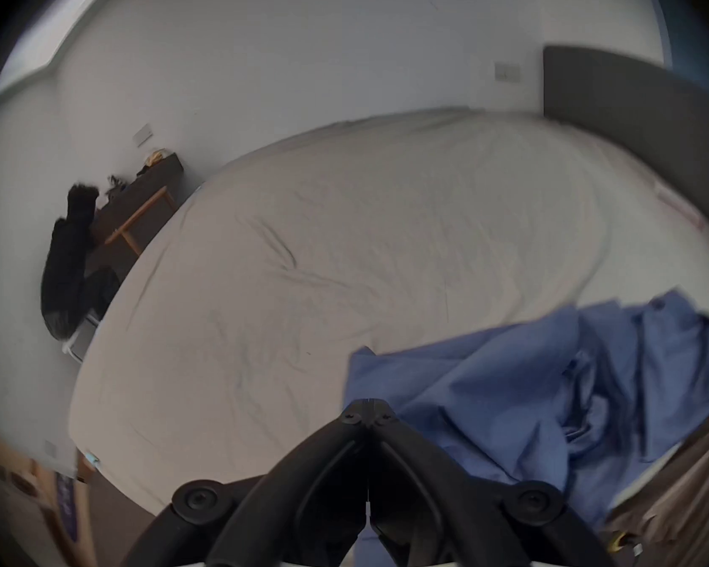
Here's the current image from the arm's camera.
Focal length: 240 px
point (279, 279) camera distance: 32.6 cm
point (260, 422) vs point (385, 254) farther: Point (385, 254)
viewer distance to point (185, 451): 18.6 cm
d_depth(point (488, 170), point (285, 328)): 15.3 cm
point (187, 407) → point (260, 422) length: 12.0 cm
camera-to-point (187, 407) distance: 22.5 cm
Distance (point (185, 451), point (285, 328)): 19.9 cm
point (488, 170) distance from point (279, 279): 45.8 cm
